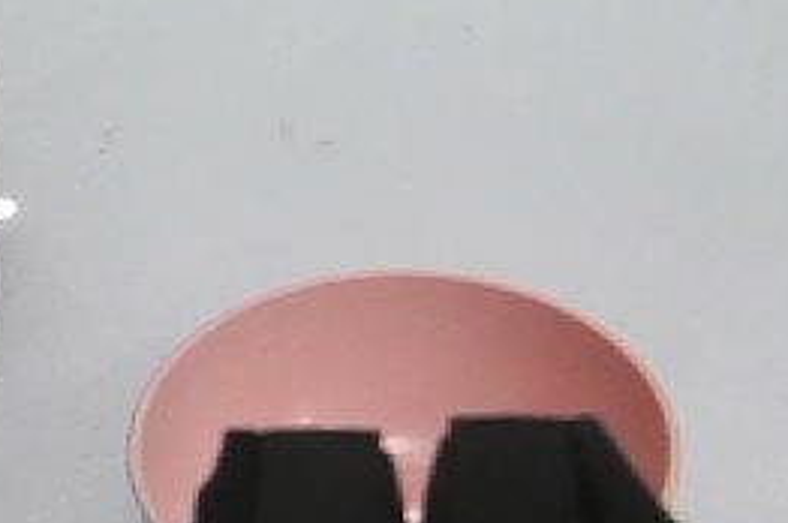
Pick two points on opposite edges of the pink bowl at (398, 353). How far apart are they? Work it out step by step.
Real span ~ 13.4 cm
Opposite edges: (136, 418), (652, 386)
Span in the image = sqrt((652 - 136)**2 + (418 - 386)**2) = 517 px
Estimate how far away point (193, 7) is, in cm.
74.2
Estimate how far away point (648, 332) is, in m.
0.503
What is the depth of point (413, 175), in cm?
59.5
